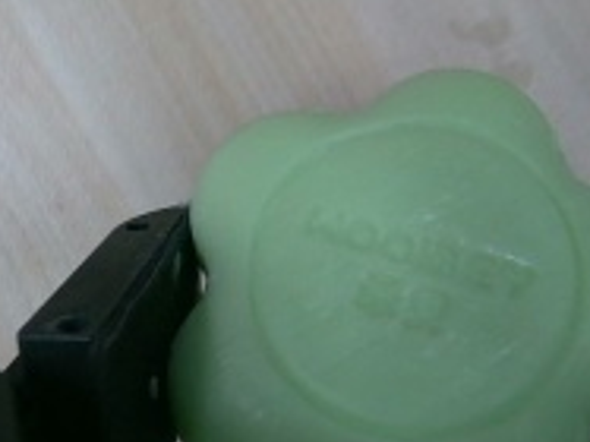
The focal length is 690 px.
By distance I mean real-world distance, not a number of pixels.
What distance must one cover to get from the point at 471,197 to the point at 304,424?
0.097 ft

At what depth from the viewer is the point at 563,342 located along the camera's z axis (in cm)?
7.0

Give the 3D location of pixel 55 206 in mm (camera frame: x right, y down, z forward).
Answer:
(-48, -3, 141)

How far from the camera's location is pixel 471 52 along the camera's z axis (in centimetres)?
13.9

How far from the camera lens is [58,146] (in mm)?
141

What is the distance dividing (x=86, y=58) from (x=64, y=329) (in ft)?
0.280

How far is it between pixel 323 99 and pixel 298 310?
7.5cm

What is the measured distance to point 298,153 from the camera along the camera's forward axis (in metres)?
0.079

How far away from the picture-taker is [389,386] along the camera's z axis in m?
0.071

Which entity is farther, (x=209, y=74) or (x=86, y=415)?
(x=209, y=74)

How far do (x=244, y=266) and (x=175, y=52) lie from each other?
2.99 inches

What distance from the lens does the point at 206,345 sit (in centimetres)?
7.8

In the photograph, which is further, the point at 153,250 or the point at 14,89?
the point at 14,89

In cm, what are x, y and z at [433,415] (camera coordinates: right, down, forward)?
(1.4, 2.0, 7.0)

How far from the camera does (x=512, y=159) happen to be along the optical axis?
7.4 cm

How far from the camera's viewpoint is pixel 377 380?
0.071m

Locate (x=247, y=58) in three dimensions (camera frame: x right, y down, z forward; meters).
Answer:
(-0.009, -0.033, 0.140)

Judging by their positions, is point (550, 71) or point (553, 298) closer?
point (553, 298)

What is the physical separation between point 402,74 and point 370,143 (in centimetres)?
6.9

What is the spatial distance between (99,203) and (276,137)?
2.76 inches

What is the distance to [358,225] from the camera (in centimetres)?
7.3
